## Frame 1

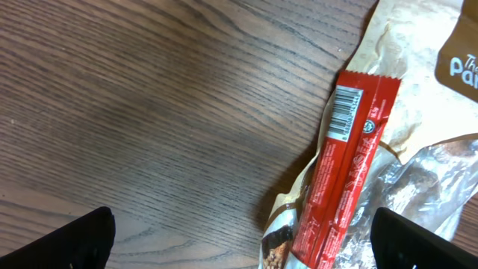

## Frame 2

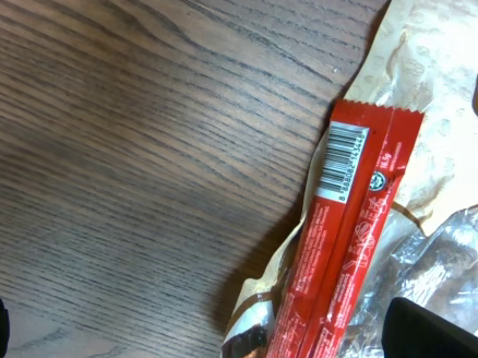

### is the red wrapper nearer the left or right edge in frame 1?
Right

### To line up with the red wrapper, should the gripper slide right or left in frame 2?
Right

